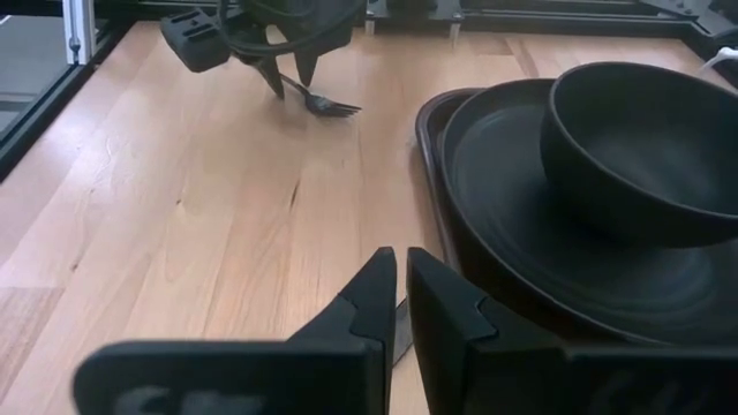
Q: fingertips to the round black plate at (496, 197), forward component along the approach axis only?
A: 17.6 cm
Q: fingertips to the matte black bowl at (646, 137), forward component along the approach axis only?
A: 18.8 cm
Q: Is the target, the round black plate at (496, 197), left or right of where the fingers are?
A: right
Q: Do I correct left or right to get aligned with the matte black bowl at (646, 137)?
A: right
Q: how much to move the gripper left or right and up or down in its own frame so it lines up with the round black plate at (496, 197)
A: right: 8.6 cm and down: 3.8 cm
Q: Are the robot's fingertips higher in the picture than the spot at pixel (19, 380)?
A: yes
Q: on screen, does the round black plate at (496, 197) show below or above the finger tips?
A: above
